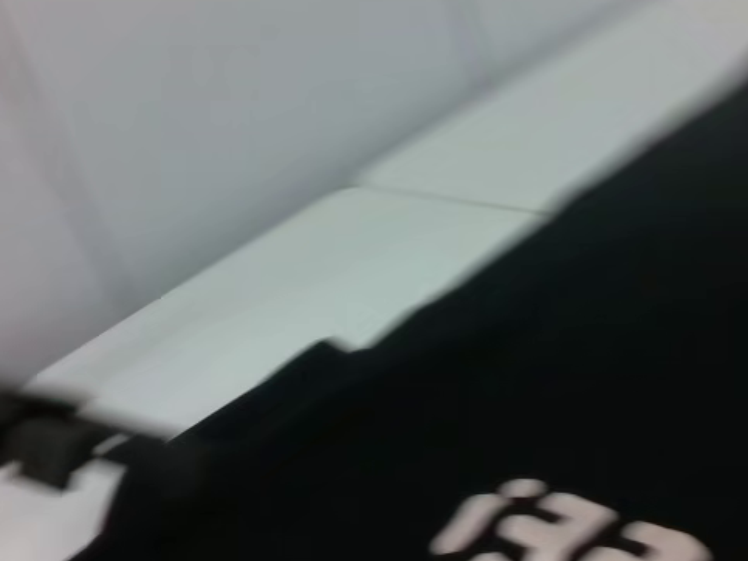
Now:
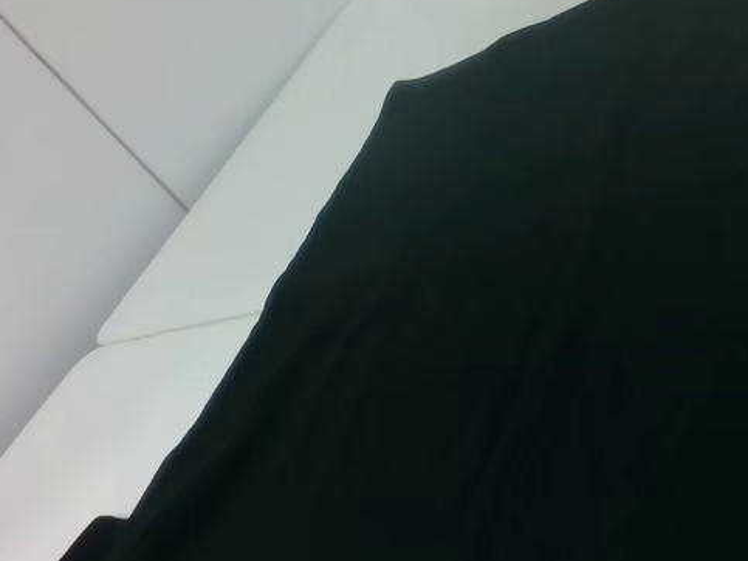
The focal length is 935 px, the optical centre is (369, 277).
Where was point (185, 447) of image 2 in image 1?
[433, 307]
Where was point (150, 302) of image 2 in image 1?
[419, 165]
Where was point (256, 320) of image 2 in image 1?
[533, 217]
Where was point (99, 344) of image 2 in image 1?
[359, 185]
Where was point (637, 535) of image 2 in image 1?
out of view
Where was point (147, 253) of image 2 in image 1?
[425, 118]
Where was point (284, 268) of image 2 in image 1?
[578, 179]
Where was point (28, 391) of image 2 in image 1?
[278, 202]
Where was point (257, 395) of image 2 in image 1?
[522, 287]
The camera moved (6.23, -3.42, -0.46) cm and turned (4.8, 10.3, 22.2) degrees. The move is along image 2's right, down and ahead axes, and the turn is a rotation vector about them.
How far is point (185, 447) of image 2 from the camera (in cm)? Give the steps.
Match in image 1: (433, 307)
Lens distortion: small
Corrected for the turn = (433, 307) rotated by (-4.8, -10.3, -22.2) degrees = (290, 390)
Disparity in x = 290 − 185 = 105 px
Pixels from centre = 290 − 369 = -79 px
Depth = (focal length × move right − pixels from centre × move ahead) / disparity = (935 × 6.23 − (-79) × (-0.46)) / 105 = (5825.05 − 36.34) / 105 = 5788.71 / 105 = 55.1 cm
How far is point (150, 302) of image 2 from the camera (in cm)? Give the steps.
Match in image 1: (419, 165)
Lens distortion: small
Corrected for the turn = (419, 165) rotated by (-4.8, -10.3, -22.2) degrees = (223, 263)
Disparity in x = 223 − 150 = 73 px
Pixels from centre = 223 − 369 = -146 px
Depth = (focal length × move right − pixels from centre × move ahead) / disparity = (935 × 6.23 − (-146) × (-0.46)) / 73 = (5825.05 − 67.16) / 73 = 5757.89 / 73 = 78.9 cm
